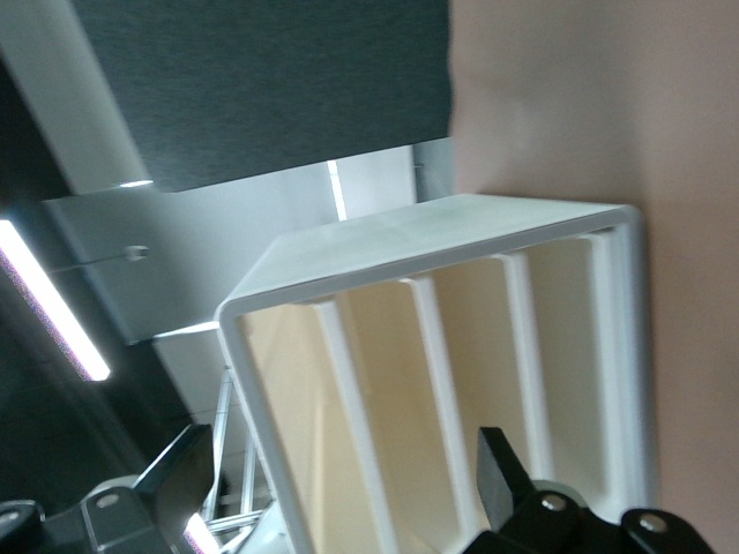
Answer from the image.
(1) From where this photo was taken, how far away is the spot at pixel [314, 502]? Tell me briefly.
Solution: From the viewpoint of this photo, the spot at pixel [314, 502] is 14 in away.
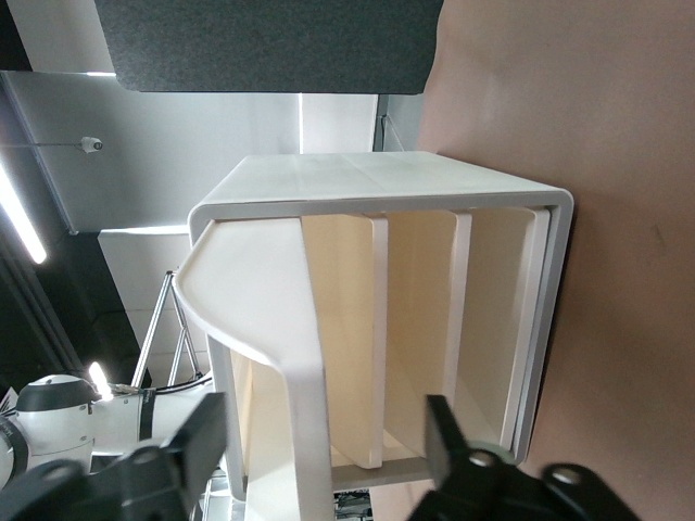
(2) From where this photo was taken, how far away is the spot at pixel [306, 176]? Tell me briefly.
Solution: From the viewpoint of this photo, the spot at pixel [306, 176] is 16 in away.
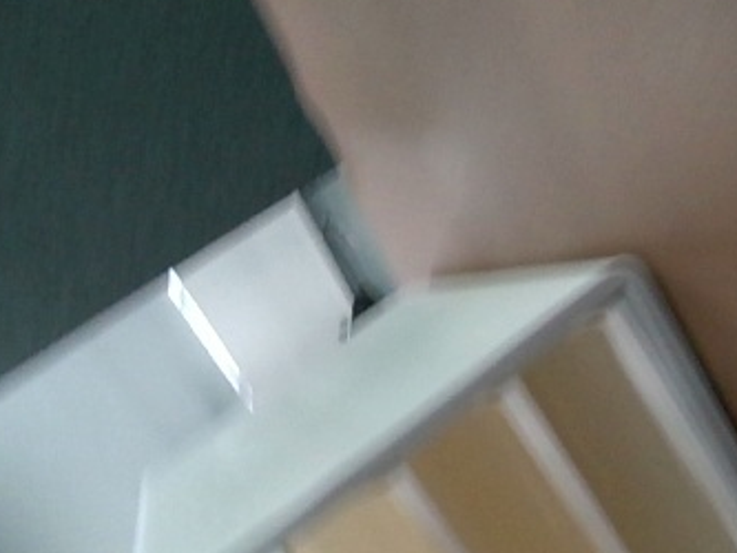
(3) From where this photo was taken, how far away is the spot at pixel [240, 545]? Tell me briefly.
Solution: From the viewpoint of this photo, the spot at pixel [240, 545] is 14 in away.
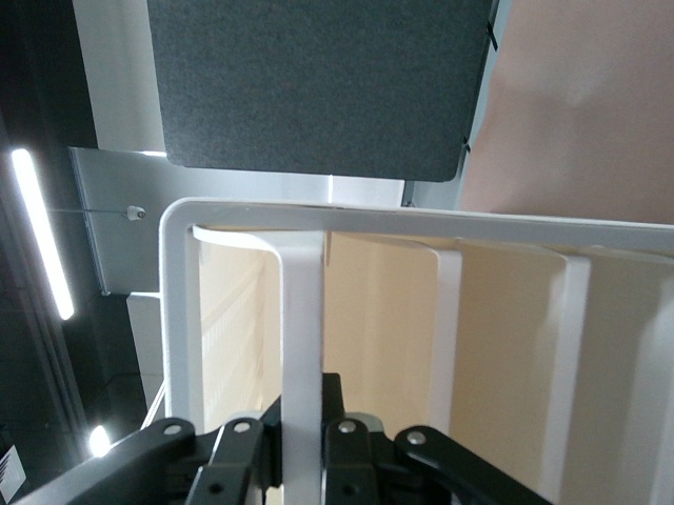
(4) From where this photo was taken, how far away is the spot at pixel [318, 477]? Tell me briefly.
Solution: From the viewpoint of this photo, the spot at pixel [318, 477] is 5 in away.
